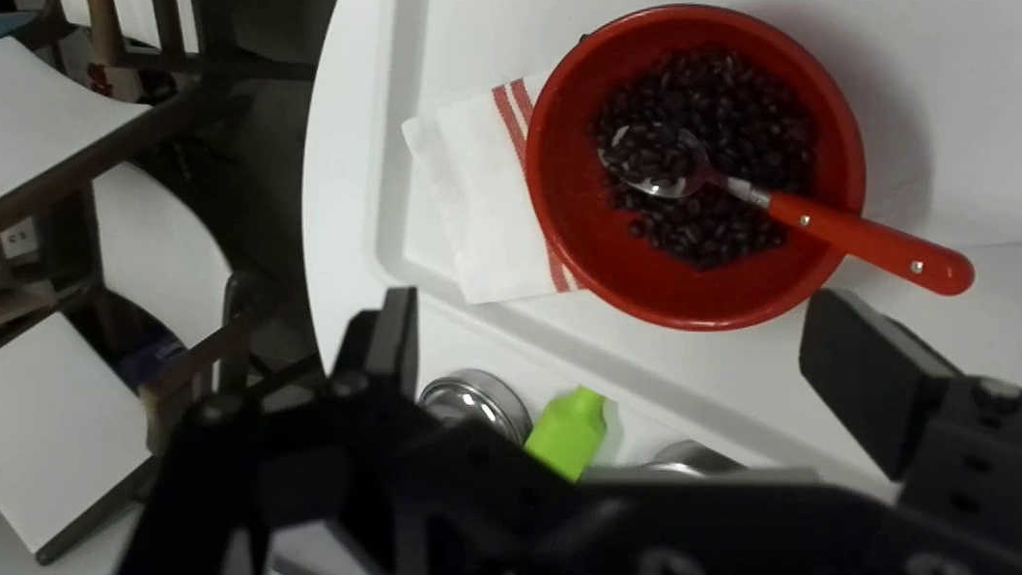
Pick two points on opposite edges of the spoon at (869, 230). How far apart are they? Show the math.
Real span ≈ 14.1 cm
Opposite edges: (691, 170), (973, 266)
Apparent span = √((973 - 691)² + (266 - 170)²) = 298 px
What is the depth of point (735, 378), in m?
0.417
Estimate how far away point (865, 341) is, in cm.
13.7
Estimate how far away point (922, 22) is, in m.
0.311
